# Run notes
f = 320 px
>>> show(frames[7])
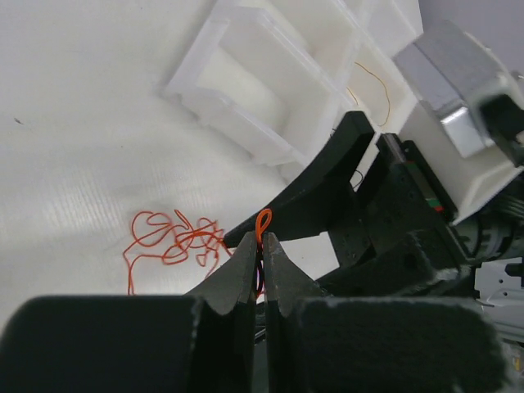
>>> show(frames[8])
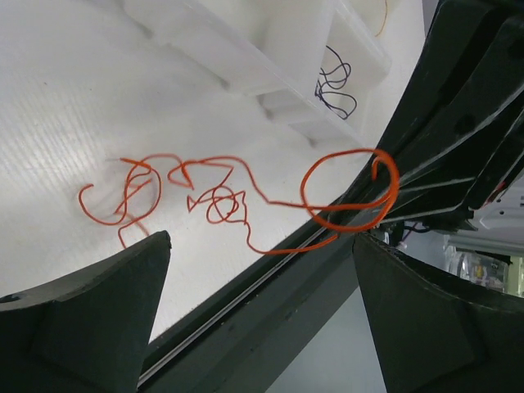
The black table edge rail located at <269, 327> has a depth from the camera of 40.9 centimeters.
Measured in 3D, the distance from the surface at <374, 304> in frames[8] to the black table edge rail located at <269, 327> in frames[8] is 31.5 centimeters.
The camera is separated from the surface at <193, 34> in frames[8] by 25.2 centimeters.
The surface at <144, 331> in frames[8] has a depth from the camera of 11.7 centimeters.
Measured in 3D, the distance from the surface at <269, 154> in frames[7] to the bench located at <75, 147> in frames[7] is 21.0 centimeters.
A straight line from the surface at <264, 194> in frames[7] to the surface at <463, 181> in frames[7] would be 31.7 centimeters long.
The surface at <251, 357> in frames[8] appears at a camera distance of 39.1 centimeters.
